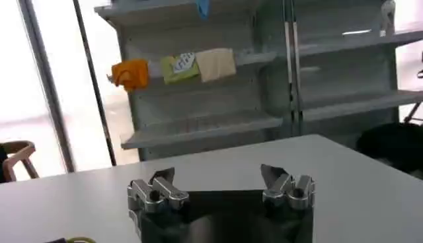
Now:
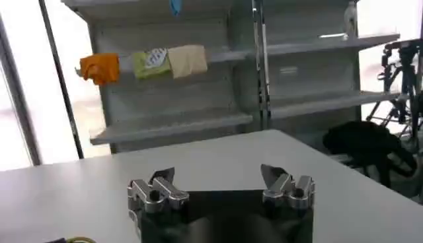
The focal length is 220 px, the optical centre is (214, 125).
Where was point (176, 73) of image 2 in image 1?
[204, 77]
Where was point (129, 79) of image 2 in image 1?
[159, 84]
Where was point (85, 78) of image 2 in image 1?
[116, 85]
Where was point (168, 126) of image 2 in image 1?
[196, 130]
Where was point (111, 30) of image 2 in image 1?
[139, 37]
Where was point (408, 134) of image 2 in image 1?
out of view
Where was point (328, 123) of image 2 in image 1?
[361, 126]
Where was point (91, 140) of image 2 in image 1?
[122, 145]
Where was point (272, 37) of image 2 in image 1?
[303, 36]
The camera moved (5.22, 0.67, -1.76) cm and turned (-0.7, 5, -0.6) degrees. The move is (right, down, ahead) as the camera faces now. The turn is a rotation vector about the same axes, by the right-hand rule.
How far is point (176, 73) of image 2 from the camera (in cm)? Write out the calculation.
Match in image 1: (204, 77)
Lens distortion: small
Without the rotation = (204, 77) rotated by (0.7, -5, 0.6) degrees = (185, 74)
Disparity in x = 185 - 176 = 9 px, too small to triangulate
Depth by eye ≈ 114.2 cm
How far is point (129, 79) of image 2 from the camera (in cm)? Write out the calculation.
Match in image 1: (159, 84)
Lens distortion: small
Without the rotation = (159, 84) rotated by (0.7, -5, 0.6) degrees = (138, 79)
Disparity in x = 138 - 129 = 9 px, too small to triangulate
Depth by eye ≈ 148.3 cm
